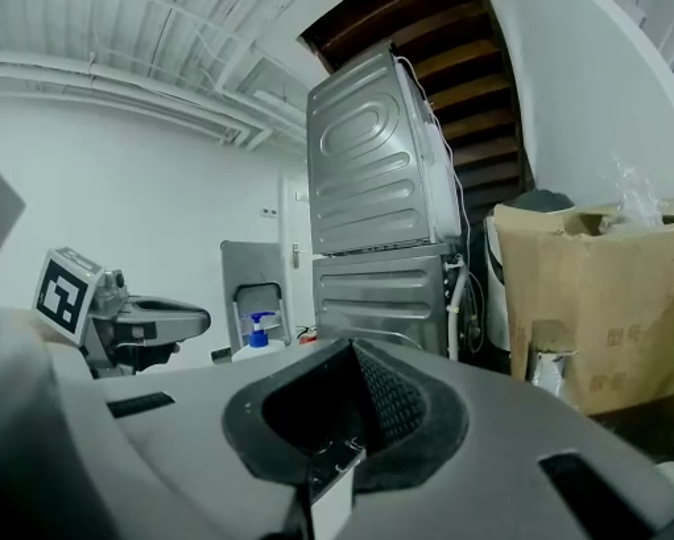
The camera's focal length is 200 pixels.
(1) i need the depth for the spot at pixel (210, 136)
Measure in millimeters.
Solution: 1668 millimeters.
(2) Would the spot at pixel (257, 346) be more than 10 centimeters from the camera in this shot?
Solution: Yes.
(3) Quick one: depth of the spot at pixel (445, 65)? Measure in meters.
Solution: 0.814 meters.
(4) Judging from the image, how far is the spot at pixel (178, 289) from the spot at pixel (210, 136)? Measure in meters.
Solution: 1.582 meters.
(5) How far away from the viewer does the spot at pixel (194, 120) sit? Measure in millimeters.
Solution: 1425 millimeters.
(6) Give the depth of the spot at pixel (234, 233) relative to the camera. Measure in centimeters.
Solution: 195.1 centimeters.
